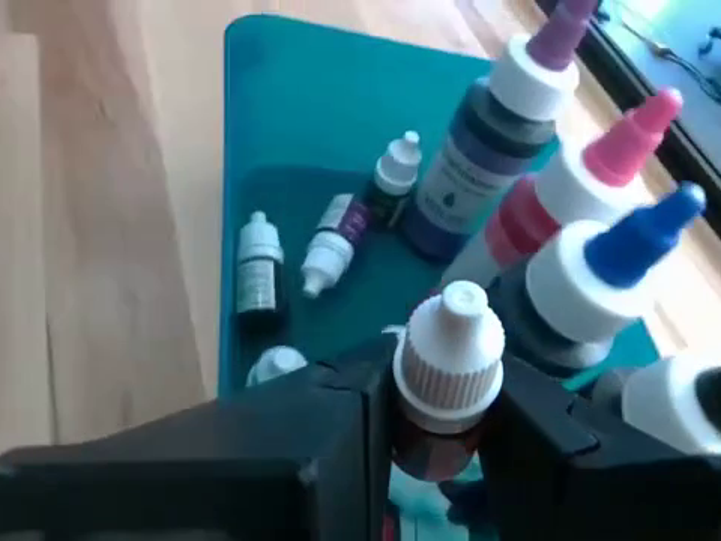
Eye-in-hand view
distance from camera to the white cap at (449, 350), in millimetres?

The range from the camera to the white cap at (449, 350) is 73 millimetres.

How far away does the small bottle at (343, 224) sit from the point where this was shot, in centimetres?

From the viewpoint of this photo, the small bottle at (343, 224) is 19.6 centimetres away.

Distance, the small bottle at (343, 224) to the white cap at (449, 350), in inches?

The distance of the small bottle at (343, 224) from the white cap at (449, 350) is about 5.1 inches.

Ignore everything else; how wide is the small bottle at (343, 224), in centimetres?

The small bottle at (343, 224) measures 1.6 centimetres across.

